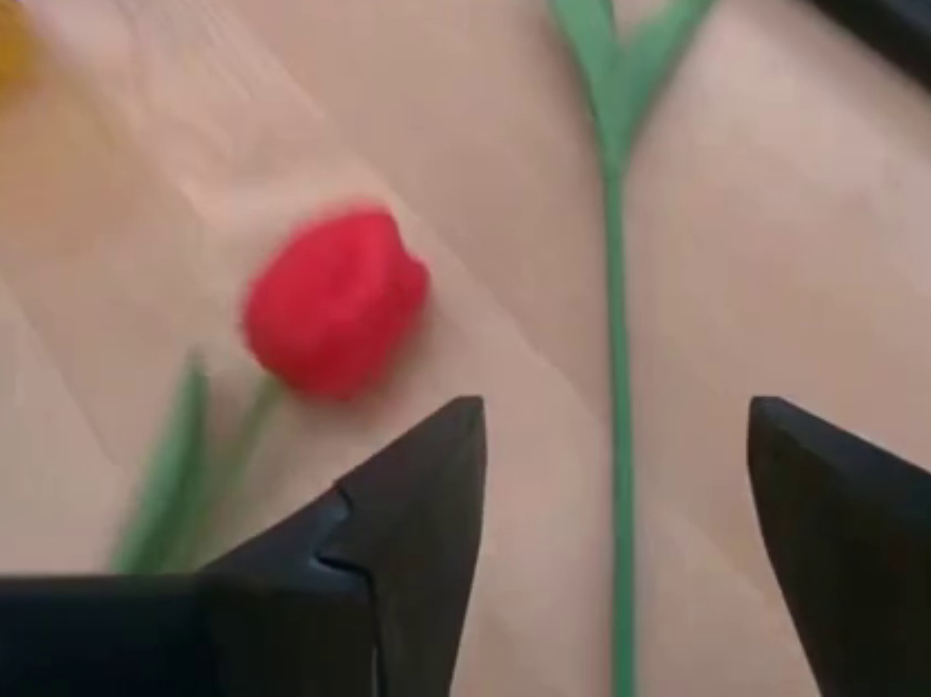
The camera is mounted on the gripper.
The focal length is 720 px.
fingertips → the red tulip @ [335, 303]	73mm
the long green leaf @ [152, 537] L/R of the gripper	Left
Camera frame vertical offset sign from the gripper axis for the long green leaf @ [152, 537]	Down
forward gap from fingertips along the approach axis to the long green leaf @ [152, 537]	20mm
